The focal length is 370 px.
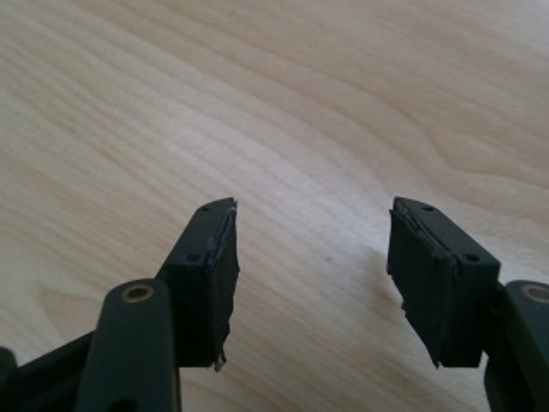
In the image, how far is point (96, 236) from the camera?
146 mm

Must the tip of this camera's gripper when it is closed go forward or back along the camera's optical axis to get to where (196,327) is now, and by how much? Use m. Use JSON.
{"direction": "back", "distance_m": 0.038}

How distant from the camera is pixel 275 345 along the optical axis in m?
0.12

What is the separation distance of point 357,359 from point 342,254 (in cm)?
3.4

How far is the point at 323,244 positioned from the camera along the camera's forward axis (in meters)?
0.13

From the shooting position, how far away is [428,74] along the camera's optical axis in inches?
5.86

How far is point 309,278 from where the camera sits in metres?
0.13

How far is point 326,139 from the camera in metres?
0.15

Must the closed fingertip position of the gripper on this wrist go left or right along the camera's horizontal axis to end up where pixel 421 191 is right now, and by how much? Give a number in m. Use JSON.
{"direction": "right", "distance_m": 0.042}

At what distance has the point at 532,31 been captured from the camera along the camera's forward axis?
14.9 centimetres

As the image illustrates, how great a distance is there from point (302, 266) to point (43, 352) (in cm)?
9.7

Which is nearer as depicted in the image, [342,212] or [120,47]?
[342,212]

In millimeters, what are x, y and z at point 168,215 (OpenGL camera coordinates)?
(-41, -4, -145)

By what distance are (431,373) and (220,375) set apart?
68mm

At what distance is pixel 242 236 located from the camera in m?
0.14

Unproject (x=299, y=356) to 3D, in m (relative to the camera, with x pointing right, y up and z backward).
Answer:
(0.008, -0.049, -0.122)

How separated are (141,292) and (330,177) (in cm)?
8.8

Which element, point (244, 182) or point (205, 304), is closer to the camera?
point (205, 304)

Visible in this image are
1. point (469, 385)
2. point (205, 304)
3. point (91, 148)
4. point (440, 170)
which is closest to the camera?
point (205, 304)

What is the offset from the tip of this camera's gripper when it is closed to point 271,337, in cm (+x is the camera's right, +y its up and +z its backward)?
(-1.2, -3.8, -1.3)

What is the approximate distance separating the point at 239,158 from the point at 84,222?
6.6cm

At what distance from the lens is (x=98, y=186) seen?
0.15 m

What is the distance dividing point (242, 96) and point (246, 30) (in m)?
0.04

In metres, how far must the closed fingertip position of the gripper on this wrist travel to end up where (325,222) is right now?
0.02

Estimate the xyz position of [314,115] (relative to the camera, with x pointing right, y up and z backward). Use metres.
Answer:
(0.016, 0.036, -0.150)

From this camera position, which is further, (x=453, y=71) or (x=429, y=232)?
(x=453, y=71)

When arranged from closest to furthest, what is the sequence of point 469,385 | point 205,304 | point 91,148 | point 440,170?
point 205,304 < point 469,385 < point 440,170 < point 91,148
